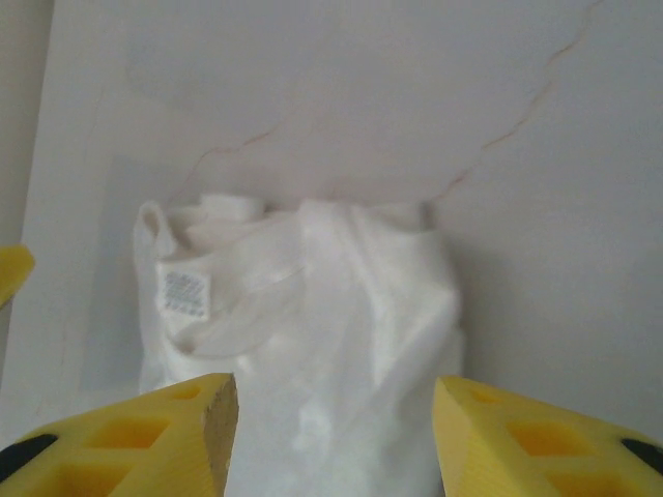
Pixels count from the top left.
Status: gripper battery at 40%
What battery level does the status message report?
40%
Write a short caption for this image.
A yellow gripper hovers over crumpled white fabric on a pale, cracked-looking surface.
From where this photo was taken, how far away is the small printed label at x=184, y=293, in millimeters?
211
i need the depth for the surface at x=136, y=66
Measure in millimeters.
367
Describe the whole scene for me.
A crumpled piece of white fabric lies on a pale surface marked with thin brownish cracks or lines. Two yellow gripper fingers reach in from the bottom corners, and another bit of yellow shows at the left edge. The picture is somewhat blurry and softly lit.
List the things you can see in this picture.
A crumpled white cloth item with a small printed label, a pale surface with thin cracks or lines, and yellow gripper fingers.
